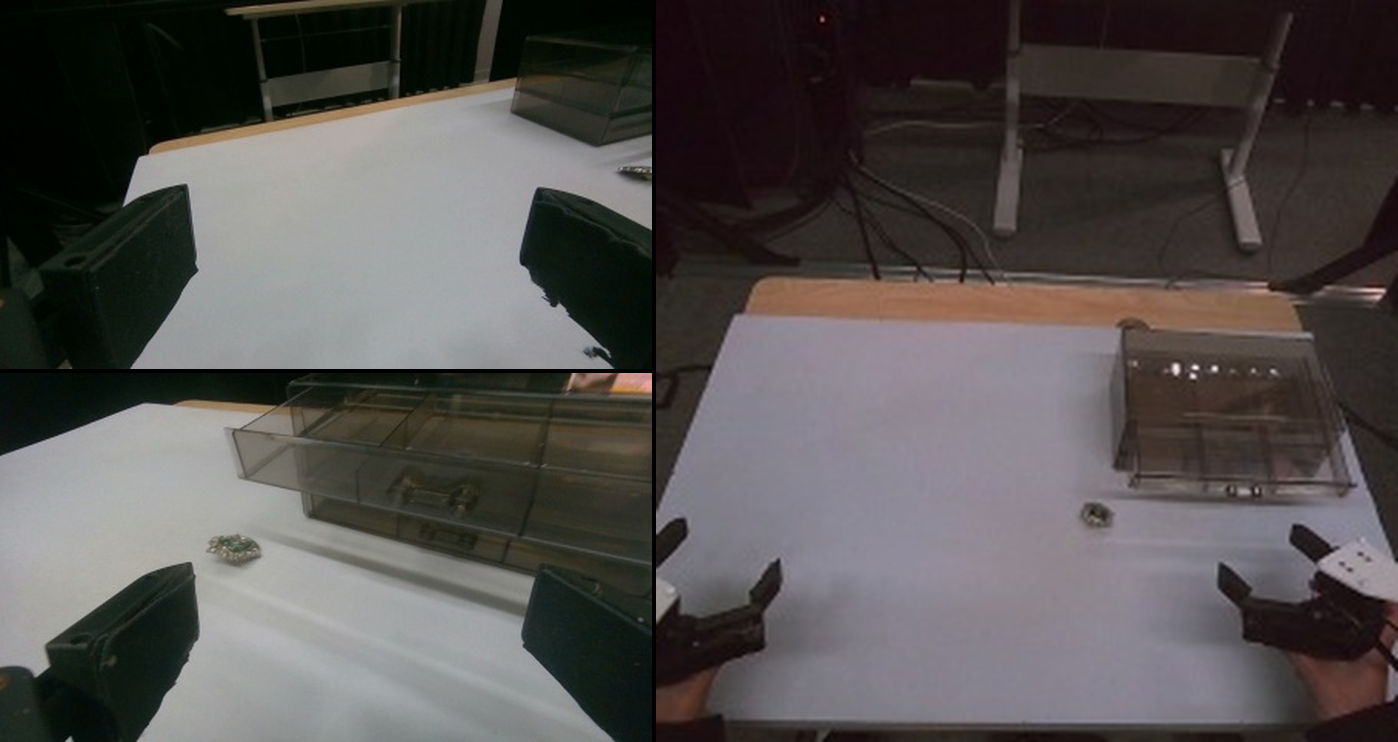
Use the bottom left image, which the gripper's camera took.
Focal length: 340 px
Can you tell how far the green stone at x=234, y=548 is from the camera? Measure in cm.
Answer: 24.5 centimeters
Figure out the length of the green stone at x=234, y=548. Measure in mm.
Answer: 37 millimeters
